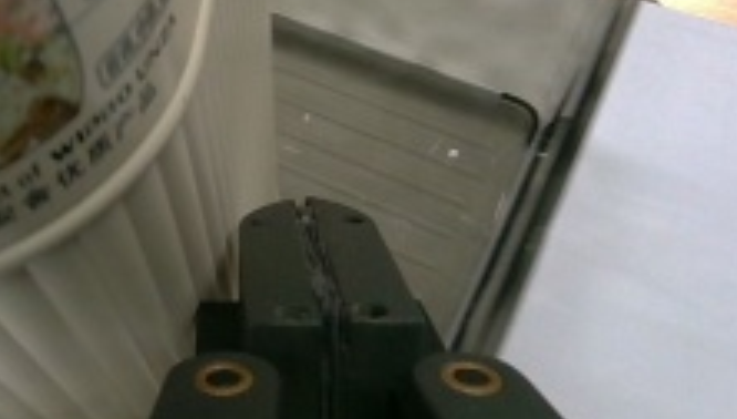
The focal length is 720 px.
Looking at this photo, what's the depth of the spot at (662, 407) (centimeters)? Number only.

17.5

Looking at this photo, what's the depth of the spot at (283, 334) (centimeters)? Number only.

8.1

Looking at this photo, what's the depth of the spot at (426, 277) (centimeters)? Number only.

18.5

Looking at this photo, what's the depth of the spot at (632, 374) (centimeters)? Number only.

17.8

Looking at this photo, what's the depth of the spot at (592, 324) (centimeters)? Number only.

18.3

